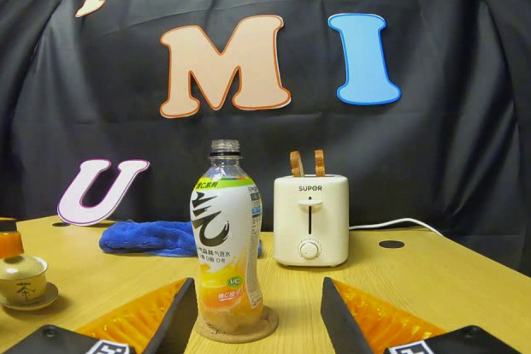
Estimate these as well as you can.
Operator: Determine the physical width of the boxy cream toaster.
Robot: 12.3 centimetres
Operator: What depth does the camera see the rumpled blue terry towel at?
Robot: 46.9 centimetres
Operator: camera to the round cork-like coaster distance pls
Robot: 22.8 centimetres
